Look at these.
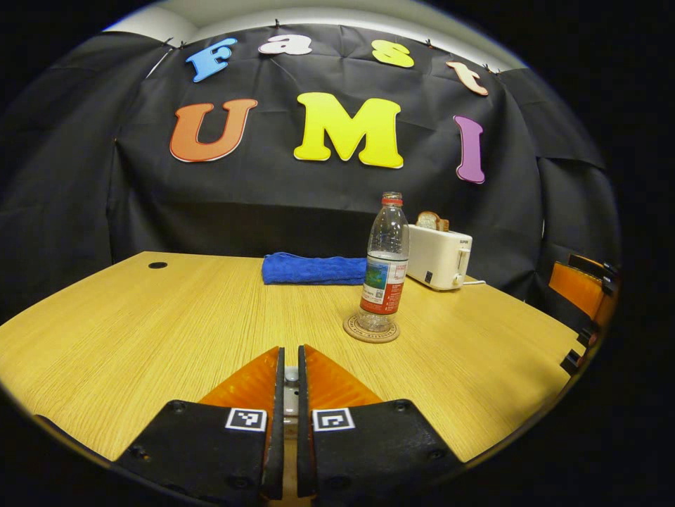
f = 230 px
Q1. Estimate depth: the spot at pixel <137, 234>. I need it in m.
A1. 0.548

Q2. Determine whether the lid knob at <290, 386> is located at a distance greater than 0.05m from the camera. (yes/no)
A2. yes

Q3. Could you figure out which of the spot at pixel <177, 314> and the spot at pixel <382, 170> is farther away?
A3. spot at pixel <382, 170>

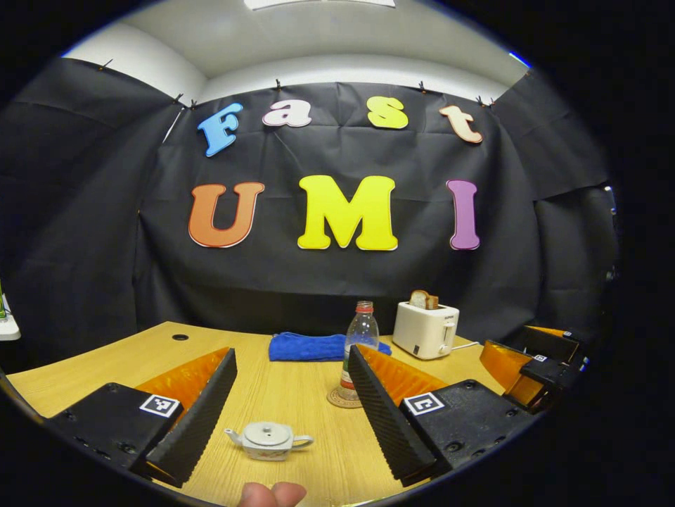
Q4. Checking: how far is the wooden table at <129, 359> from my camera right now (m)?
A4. 0.282

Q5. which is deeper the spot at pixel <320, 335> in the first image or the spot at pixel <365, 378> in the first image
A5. spot at pixel <320, 335> in the first image

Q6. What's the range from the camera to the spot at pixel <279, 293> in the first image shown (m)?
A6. 0.417

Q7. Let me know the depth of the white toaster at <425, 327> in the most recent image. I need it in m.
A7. 0.542

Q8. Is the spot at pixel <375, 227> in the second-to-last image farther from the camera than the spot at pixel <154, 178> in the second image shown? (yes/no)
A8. no

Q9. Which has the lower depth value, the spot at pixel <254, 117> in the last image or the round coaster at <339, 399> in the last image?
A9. round coaster at <339, 399> in the last image

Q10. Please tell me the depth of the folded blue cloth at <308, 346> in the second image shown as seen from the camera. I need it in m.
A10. 0.579

